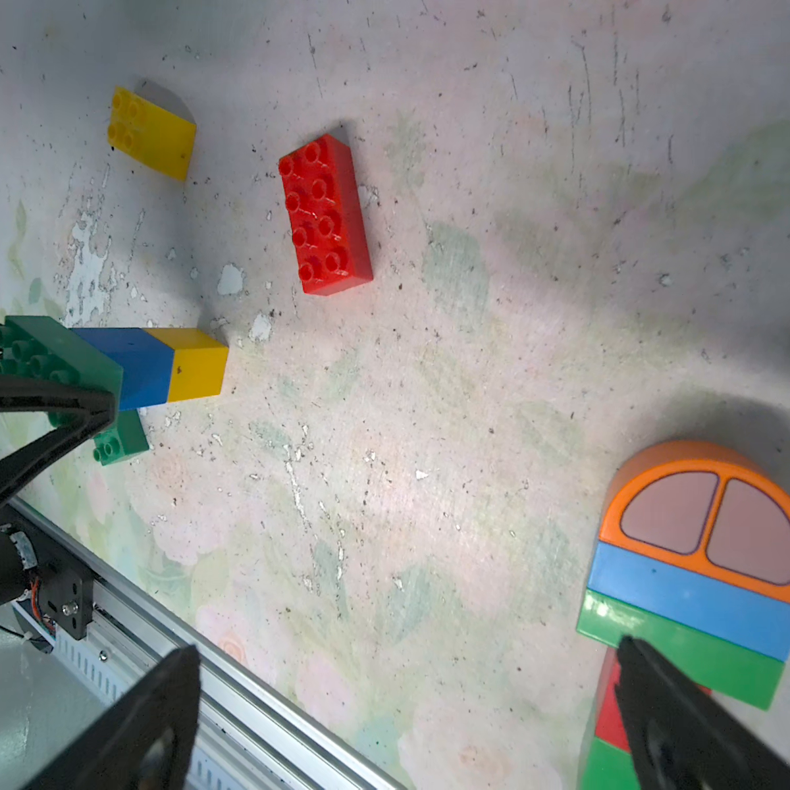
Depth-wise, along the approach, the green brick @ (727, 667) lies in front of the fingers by four centimetres.
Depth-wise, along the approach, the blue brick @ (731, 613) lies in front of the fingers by five centimetres.
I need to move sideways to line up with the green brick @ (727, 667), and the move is eleven centimetres to the right.
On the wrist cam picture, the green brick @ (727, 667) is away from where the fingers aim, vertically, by six centimetres down.
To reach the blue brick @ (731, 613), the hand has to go right.
